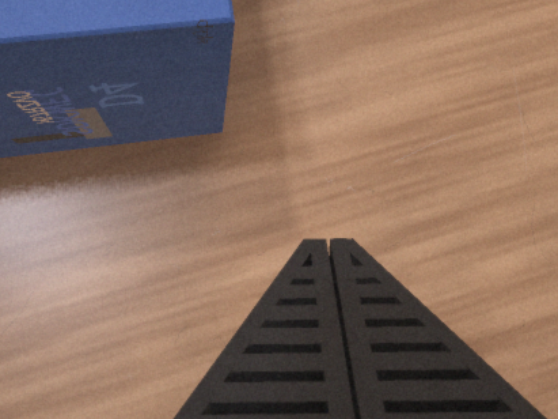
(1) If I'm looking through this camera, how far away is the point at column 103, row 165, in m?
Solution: 0.209 m
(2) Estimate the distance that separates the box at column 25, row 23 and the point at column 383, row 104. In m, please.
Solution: 0.141 m
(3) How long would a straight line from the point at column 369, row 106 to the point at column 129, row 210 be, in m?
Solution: 0.098 m
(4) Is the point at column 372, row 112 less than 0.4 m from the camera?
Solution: Yes
